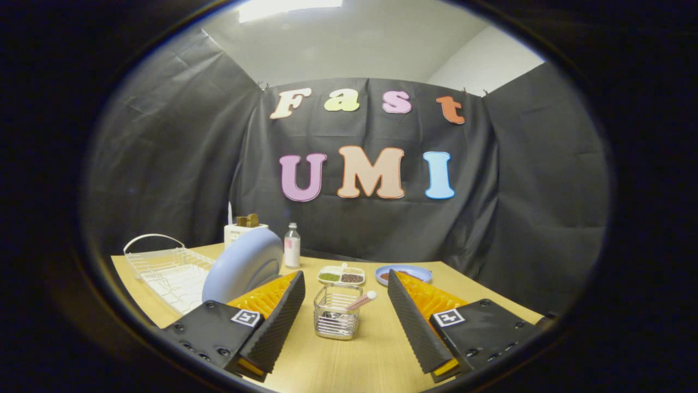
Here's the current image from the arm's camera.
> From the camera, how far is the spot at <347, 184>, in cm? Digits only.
100.7
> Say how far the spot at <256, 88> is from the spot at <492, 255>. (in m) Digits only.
2.252
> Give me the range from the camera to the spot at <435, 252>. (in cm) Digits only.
89.5
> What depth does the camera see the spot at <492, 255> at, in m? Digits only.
0.820
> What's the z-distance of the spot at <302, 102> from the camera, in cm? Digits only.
106.9
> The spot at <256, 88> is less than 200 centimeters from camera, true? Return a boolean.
true
